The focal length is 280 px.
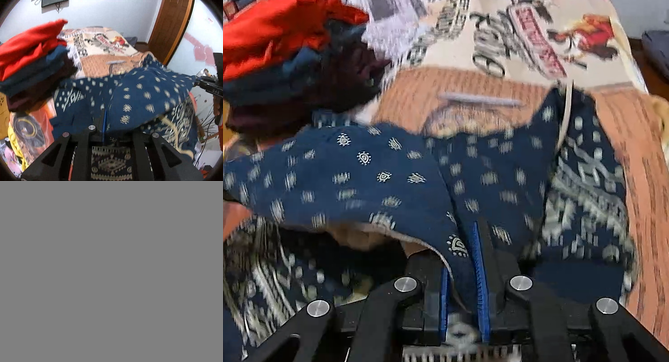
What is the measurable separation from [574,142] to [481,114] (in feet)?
0.518

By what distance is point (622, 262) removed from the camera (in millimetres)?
149

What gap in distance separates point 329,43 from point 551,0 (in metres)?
0.530

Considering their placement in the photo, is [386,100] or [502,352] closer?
[502,352]

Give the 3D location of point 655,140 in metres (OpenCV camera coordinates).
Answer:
(0.252, -0.045, 0.262)

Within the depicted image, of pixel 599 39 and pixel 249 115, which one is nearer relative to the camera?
pixel 249 115

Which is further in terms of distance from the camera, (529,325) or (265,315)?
(265,315)

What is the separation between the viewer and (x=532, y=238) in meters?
0.176

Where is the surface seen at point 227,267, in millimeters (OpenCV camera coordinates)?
(-245, 101, 230)

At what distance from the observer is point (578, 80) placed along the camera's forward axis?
42.3 centimetres

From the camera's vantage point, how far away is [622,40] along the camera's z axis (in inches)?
18.93

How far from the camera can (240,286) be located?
20.8 cm

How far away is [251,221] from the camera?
30.7 cm

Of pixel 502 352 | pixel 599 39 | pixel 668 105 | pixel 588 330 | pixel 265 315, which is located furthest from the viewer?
pixel 599 39

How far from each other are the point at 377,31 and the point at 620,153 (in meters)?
0.602

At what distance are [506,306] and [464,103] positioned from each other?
33.8 cm

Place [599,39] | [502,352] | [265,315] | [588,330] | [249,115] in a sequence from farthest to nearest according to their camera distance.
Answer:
[599,39]
[249,115]
[265,315]
[502,352]
[588,330]

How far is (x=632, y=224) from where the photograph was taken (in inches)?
7.62

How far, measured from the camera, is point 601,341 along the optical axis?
0.180 ft

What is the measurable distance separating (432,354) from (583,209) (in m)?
0.148

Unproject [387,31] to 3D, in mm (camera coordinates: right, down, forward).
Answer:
(-147, -362, 599)

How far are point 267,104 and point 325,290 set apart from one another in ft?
1.147

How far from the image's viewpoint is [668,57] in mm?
902
